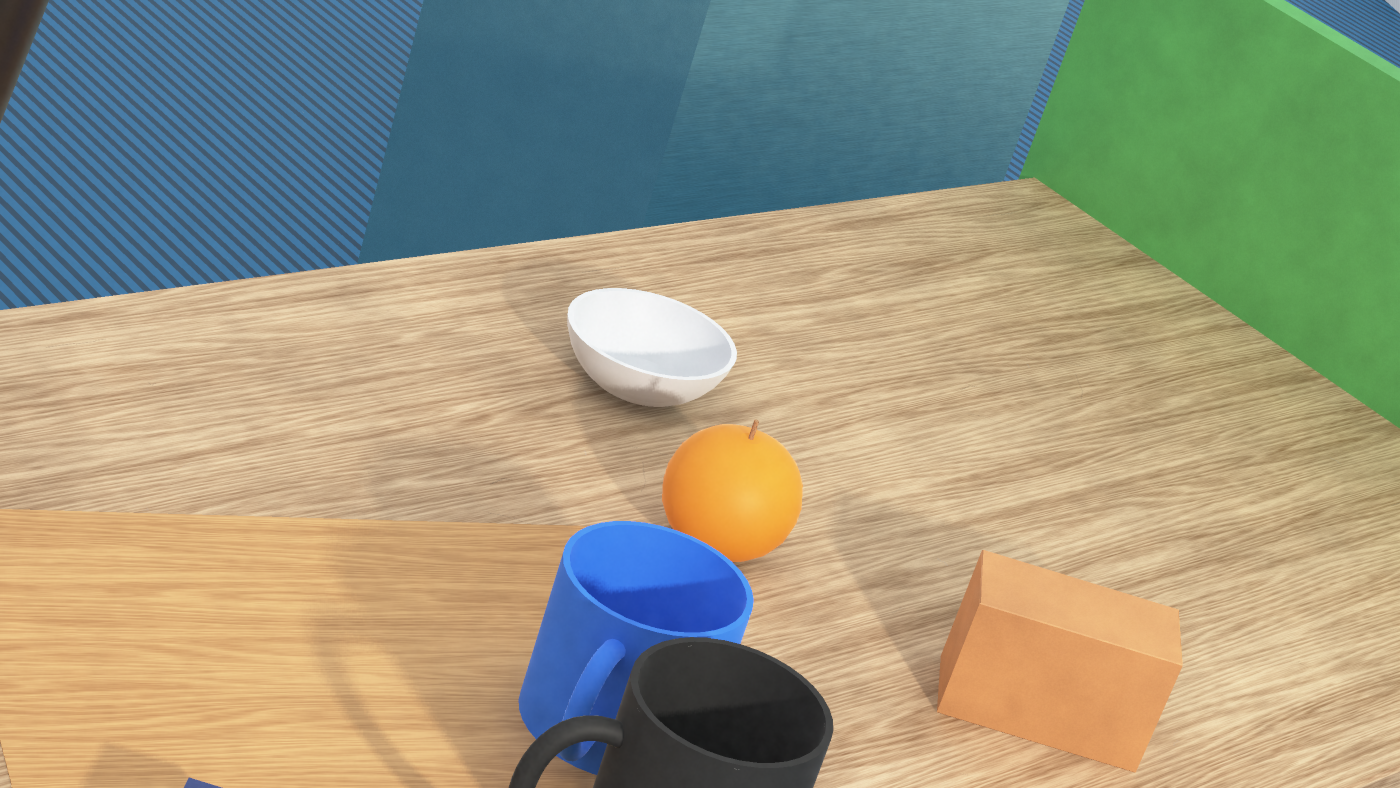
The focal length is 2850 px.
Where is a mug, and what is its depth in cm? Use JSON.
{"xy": [609, 643], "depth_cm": 118.0}
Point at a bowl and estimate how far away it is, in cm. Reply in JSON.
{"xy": [648, 346], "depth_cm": 154.9}
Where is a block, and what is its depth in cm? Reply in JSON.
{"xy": [1059, 661], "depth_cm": 131.3}
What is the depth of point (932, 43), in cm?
269.5
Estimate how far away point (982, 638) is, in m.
1.312
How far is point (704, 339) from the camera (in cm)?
154.2
